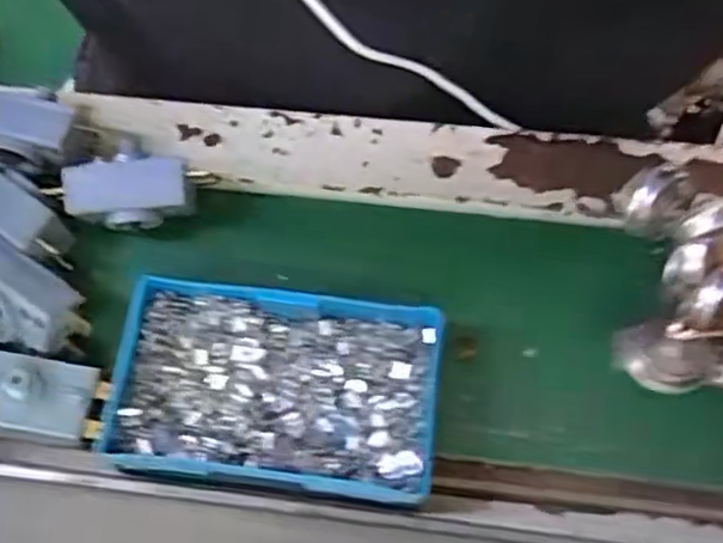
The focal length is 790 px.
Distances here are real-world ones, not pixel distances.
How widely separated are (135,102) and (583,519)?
254 mm

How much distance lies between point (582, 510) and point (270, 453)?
0.381 feet

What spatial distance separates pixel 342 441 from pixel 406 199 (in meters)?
0.10

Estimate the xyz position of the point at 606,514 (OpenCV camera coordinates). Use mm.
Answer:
(89, 88, 289)

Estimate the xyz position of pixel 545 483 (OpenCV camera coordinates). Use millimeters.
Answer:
(69, 79, 297)

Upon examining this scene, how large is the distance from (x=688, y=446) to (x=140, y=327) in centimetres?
20.5

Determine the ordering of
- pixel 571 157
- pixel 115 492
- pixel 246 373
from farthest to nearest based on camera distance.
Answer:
pixel 571 157 > pixel 246 373 > pixel 115 492

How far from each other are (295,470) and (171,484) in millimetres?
44

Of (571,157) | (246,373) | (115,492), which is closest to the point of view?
(115,492)

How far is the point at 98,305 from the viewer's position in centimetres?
31.5

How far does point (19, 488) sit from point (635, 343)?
0.724 feet

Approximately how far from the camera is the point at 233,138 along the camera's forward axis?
1.123ft

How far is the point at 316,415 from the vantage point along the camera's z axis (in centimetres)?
29.7

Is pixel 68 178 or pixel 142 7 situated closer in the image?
pixel 68 178

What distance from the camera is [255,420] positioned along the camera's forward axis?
0.29m

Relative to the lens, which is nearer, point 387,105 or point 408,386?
point 408,386

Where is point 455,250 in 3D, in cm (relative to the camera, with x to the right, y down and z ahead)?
(4.0, -0.9, 33.4)

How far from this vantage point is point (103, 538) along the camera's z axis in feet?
0.87

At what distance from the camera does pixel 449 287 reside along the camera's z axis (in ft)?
1.07

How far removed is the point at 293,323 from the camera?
0.30m

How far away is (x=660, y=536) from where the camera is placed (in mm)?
280

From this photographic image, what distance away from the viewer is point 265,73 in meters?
0.36
